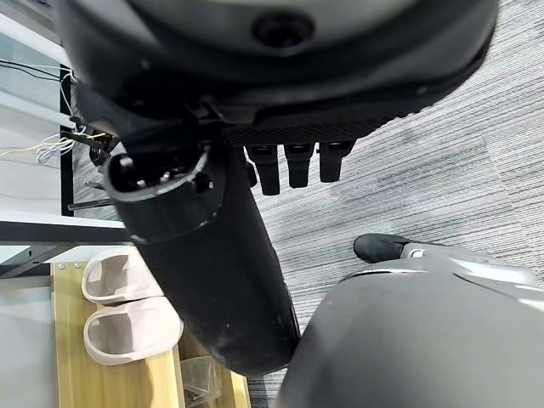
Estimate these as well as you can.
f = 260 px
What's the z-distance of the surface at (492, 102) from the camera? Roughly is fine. 53 centimetres.
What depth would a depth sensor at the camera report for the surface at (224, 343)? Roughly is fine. 10 centimetres.
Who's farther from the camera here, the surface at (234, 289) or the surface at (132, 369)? The surface at (132, 369).
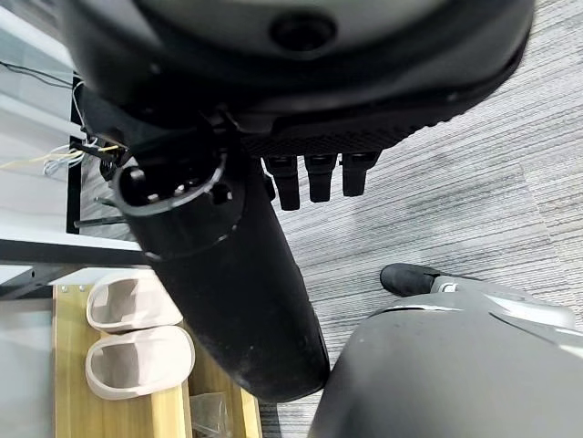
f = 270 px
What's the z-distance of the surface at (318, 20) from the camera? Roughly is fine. 4 centimetres.
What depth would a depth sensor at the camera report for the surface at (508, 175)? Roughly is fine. 54 centimetres.
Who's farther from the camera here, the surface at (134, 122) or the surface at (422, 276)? The surface at (422, 276).
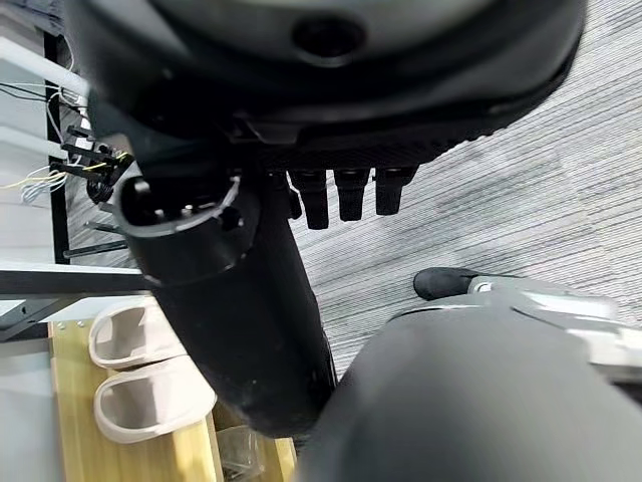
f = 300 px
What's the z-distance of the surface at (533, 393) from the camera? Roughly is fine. 10 centimetres.
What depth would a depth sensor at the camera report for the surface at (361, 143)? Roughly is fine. 6 centimetres.
